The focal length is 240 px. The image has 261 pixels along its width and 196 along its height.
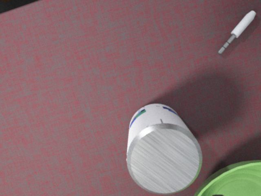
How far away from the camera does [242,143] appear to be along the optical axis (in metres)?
0.345

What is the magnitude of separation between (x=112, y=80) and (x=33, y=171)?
0.179 metres

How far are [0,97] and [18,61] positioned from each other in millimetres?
56

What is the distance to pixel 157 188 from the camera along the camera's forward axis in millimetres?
240

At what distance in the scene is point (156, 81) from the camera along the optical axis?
33.3cm

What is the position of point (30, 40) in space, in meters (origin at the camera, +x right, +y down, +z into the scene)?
(-0.134, -0.077, 0.327)

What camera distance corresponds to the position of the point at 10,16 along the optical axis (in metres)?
0.323

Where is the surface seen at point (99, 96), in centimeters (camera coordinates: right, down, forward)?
(-4.3, -0.2, 33.8)

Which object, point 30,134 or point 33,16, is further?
point 30,134

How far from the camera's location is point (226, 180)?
34.8cm

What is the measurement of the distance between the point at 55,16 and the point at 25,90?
4.33 inches

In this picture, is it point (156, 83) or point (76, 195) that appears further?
point (76, 195)

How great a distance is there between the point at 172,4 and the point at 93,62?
12.8 cm

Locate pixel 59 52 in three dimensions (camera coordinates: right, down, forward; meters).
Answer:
(-0.095, -0.062, 0.329)

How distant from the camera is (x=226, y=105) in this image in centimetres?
33.6

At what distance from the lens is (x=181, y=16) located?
0.318 meters

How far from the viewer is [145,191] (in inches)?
14.16

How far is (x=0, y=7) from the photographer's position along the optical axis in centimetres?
109.5

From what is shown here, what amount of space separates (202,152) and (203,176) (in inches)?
1.45

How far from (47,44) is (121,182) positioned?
22.1 cm
